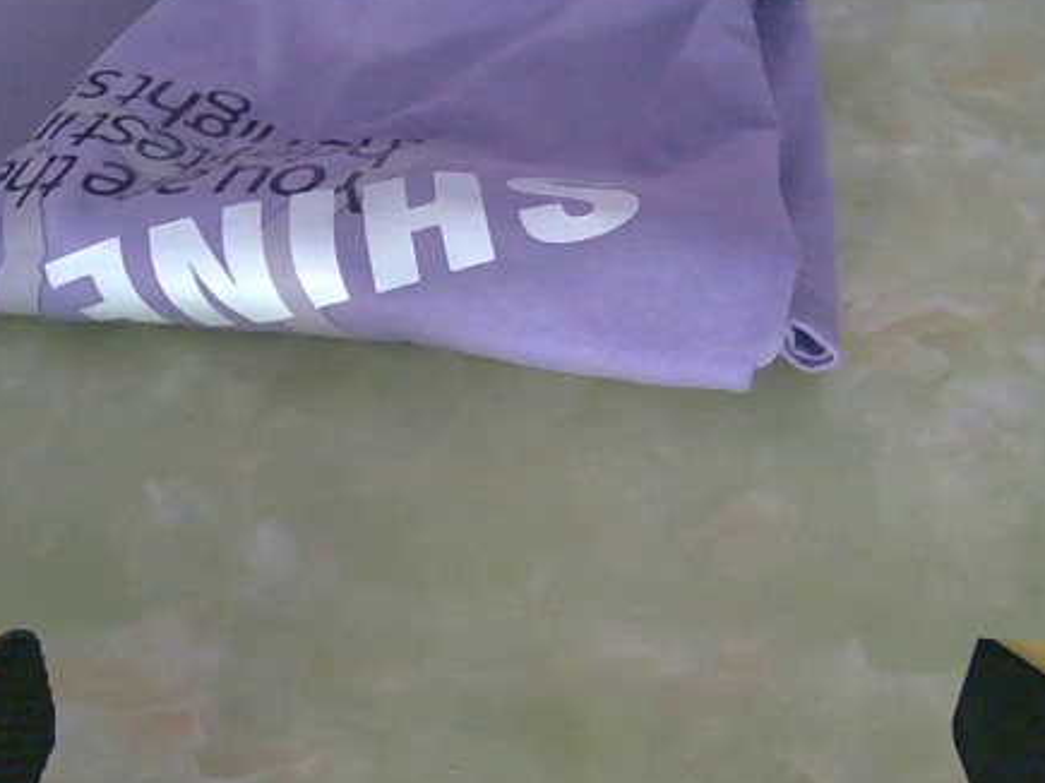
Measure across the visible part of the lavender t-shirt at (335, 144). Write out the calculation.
True span ≈ 21.6 cm
Edge pixels: (31, 135), (826, 160)
Span in pixels = √((826 − 31)² + (160 − 135)²) = 795 px
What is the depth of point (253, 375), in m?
0.232
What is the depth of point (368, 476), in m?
0.208
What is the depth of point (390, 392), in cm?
22.5
